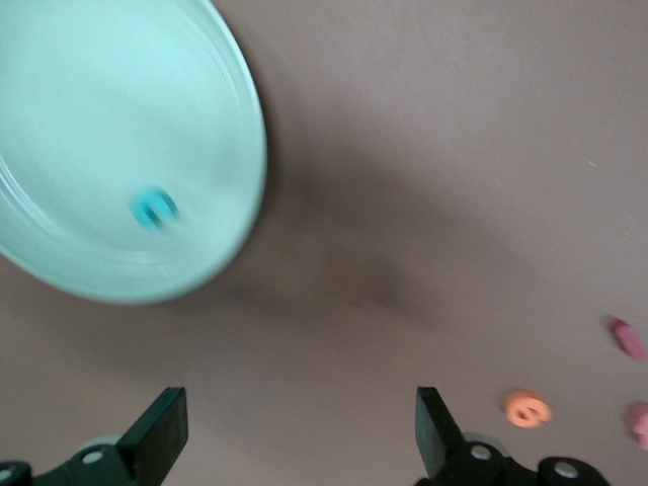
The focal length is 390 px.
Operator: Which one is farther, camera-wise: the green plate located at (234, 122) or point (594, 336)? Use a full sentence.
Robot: Ranking the green plate located at (234, 122) and point (594, 336) by depth, the farther comes out as point (594, 336).
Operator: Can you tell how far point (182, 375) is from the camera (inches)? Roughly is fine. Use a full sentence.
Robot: The estimated depth of point (182, 375) from the camera is 12 inches.
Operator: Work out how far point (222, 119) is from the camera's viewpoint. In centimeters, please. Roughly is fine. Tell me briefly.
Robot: The depth of point (222, 119) is 22 centimeters.
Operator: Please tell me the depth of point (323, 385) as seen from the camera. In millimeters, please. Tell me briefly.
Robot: Point (323, 385) appears at a camera distance of 284 millimeters.
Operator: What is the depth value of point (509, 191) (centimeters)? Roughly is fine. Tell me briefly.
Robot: The camera is separated from point (509, 191) by 22 centimeters.
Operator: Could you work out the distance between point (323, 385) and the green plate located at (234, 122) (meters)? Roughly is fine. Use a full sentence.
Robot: The straight-line distance between point (323, 385) and the green plate located at (234, 122) is 0.19 meters.
